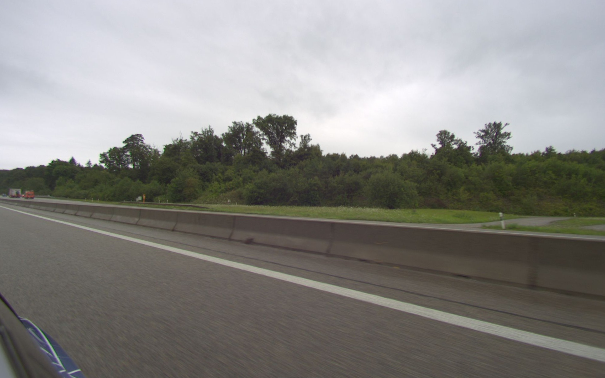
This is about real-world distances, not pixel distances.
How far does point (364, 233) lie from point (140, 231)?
1003 centimetres

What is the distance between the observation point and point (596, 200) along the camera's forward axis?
7958 cm

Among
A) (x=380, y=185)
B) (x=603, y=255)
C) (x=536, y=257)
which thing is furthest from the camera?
(x=380, y=185)

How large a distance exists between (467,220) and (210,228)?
29776 millimetres

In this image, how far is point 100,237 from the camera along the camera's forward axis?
36.7 ft

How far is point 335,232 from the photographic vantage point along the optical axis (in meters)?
7.58

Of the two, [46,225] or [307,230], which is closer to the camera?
[307,230]

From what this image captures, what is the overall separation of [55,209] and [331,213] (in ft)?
90.9

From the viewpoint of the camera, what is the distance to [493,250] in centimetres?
540

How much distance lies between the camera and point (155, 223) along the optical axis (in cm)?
1429

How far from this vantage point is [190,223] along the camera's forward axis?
12223 millimetres

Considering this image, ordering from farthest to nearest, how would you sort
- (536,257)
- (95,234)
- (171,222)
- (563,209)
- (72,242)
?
1. (563,209)
2. (171,222)
3. (95,234)
4. (72,242)
5. (536,257)

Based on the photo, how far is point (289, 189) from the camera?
79.2 meters

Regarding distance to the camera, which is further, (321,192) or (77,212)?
(321,192)

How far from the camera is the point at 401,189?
2028 inches

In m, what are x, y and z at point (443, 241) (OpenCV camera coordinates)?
(2.76, 0.99, 5.95)

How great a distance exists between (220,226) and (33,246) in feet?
17.6

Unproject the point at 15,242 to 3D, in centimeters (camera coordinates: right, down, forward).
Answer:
(-908, 171, 1013)

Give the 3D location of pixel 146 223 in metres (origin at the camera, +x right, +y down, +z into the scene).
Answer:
(-7.16, 1.64, 14.85)

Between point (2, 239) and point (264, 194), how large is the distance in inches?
2651

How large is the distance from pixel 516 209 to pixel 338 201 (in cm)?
4332

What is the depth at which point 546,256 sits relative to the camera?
4.86 metres

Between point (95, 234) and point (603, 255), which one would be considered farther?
point (95, 234)
